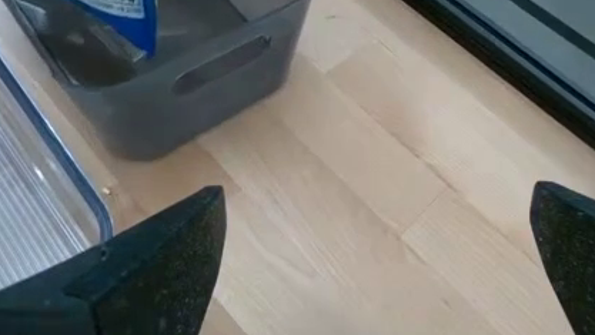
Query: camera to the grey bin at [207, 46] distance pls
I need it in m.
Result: 0.215 m.
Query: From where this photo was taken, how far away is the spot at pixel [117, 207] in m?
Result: 0.259 m.
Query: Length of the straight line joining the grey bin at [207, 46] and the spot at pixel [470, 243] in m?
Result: 0.178 m.
